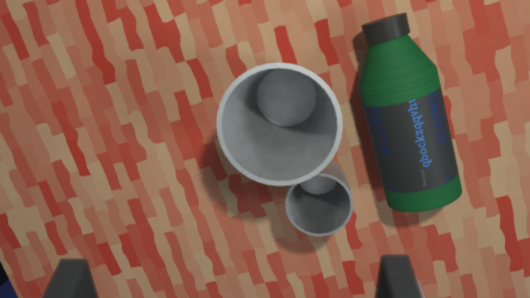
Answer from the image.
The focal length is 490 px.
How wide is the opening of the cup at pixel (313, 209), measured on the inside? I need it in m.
0.041
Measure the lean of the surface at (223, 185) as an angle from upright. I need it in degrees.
90
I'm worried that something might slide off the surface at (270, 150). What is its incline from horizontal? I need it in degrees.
83
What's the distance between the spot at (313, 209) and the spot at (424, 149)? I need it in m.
0.094
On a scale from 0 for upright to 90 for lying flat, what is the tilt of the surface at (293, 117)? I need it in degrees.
90
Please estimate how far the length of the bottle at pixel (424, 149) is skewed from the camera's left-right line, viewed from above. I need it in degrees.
73
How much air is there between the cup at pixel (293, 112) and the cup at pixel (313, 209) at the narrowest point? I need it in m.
0.012
